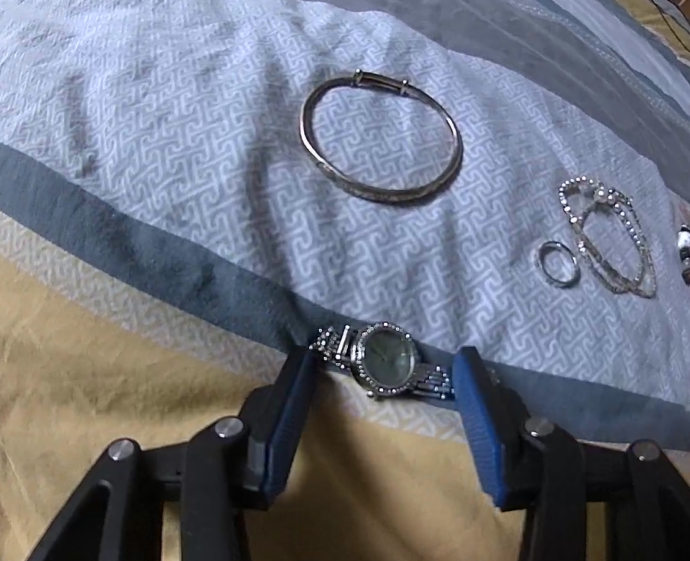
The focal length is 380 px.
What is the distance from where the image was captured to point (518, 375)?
117mm

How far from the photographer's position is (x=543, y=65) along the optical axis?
21.1cm

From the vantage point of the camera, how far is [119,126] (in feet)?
0.388

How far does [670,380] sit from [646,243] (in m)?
0.082

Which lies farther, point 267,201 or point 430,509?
point 267,201

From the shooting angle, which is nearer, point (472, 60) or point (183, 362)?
point (183, 362)

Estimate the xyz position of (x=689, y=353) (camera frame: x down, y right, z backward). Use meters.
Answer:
(0.046, 0.192, -0.143)

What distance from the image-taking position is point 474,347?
111 mm

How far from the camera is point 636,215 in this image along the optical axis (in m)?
0.170

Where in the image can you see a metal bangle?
[381, 82]

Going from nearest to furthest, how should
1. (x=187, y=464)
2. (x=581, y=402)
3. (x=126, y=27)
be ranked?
1. (x=187, y=464)
2. (x=581, y=402)
3. (x=126, y=27)

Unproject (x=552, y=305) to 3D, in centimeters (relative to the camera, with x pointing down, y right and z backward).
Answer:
(1.1, 8.0, -13.0)

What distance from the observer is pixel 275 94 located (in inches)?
5.56

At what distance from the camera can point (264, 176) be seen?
0.408 ft

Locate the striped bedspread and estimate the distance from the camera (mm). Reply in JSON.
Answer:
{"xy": [158, 103], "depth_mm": 126}

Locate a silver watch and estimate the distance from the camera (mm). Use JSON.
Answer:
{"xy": [384, 360], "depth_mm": 110}

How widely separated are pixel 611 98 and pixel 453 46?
15.5 cm

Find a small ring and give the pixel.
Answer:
(540, 259)

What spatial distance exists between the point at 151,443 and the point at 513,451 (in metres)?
0.089

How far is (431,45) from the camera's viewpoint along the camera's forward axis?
182 mm

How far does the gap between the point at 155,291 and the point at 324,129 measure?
0.087 meters
